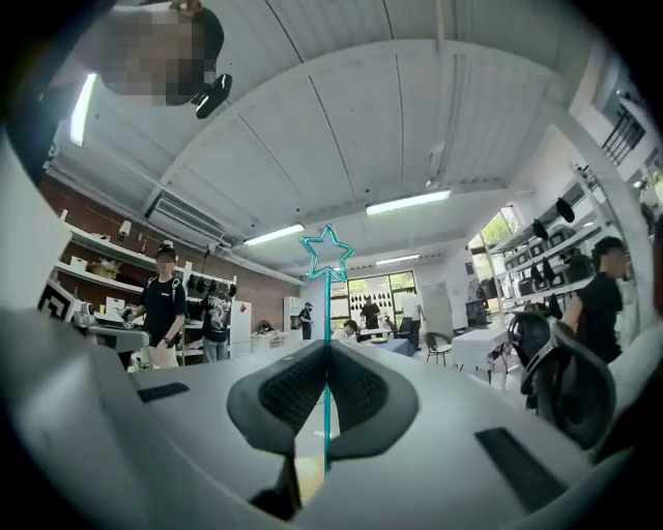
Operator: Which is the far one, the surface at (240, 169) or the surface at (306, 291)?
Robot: surface at (306, 291)
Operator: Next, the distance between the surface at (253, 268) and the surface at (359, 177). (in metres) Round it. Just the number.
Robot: 3.6
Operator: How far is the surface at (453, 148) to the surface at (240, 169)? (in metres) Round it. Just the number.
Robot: 2.8
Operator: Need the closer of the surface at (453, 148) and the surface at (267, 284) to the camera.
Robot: surface at (453, 148)
